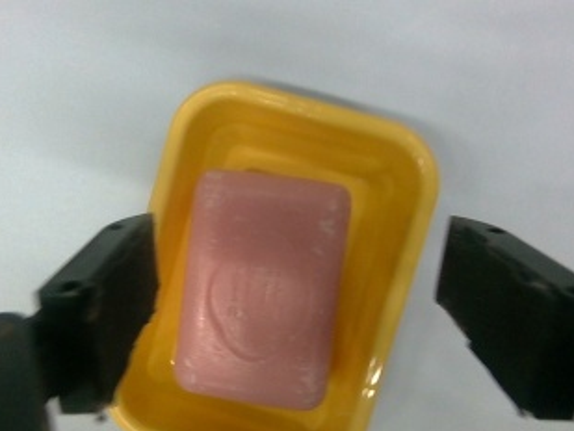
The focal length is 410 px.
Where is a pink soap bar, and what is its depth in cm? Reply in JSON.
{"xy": [270, 218], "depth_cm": 12.9}
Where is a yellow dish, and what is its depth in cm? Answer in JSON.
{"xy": [247, 127], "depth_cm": 15.0}
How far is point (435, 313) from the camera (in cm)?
16.8
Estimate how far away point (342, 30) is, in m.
0.168
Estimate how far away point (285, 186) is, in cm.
13.0
